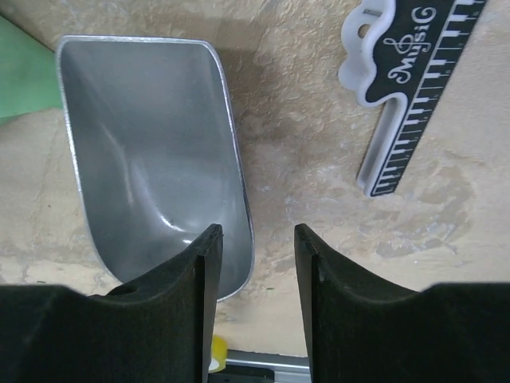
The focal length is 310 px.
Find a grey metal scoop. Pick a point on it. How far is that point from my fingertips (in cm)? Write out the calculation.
Where the fingertips would meet: pixel (257, 229), depth ≈ 15.0 cm
Grey metal scoop: pixel (158, 171), depth ≈ 16.1 cm
Forward = object depth − fingertip depth = 16.1 − 15.0 = 1.1 cm
Right of the fingertips ≈ -5.1 cm
Down from the fingertips ≈ -2.8 cm
Distance = √(forward² + right² + down²) = √(1.1² + (-5.1)² + (-2.8)²) = 5.9 cm
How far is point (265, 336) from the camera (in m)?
0.29
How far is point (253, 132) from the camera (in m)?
0.15
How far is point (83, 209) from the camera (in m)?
0.14
